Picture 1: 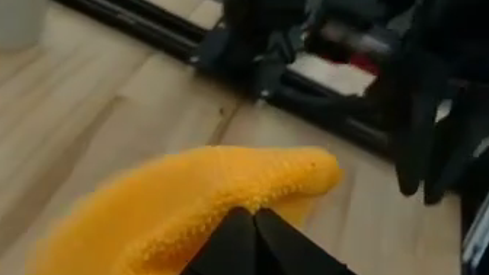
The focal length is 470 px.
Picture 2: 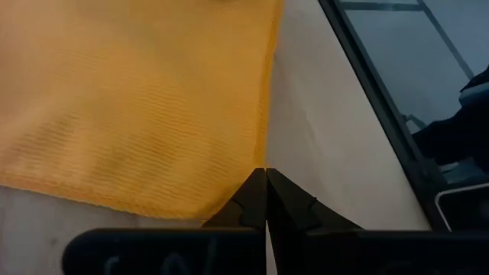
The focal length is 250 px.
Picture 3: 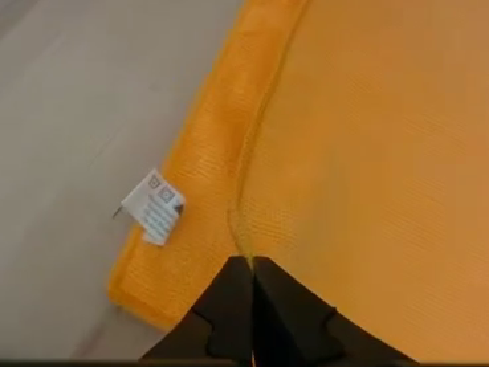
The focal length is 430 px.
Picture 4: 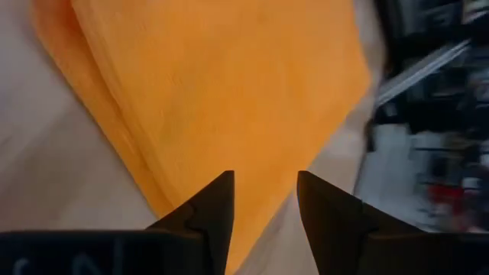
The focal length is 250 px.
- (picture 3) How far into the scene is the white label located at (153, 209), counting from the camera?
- Approximately 6.8 in.
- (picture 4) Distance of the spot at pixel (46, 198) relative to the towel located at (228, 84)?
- Approximately 4.4 in.
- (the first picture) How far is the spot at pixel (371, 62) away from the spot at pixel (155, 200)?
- Approximately 8.9 in.
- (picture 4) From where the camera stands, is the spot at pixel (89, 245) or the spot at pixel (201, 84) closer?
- The spot at pixel (89, 245).
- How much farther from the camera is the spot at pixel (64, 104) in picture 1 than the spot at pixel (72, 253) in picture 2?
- 21.1 in.
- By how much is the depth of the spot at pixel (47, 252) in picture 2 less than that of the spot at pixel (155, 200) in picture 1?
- 1.5 in.
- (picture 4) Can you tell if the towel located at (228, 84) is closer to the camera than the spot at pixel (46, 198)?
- No.
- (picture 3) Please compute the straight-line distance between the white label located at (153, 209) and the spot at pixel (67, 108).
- Approximately 2.3 in.
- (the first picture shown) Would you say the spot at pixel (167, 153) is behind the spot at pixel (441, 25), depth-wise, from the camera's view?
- Yes.
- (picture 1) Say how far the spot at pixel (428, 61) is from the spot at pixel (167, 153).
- Approximately 13.7 in.
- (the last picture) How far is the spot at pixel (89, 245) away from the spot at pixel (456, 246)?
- Approximately 2.1 in.
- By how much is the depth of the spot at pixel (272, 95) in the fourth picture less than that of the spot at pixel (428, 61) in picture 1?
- 3.7 in.
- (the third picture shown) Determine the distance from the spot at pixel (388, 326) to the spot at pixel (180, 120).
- Approximately 5.0 in.
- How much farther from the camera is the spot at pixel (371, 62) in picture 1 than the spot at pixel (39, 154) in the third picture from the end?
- 8.4 in.
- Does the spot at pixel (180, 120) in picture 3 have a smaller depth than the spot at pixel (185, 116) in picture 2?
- No.
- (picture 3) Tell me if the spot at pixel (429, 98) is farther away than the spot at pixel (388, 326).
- Yes.
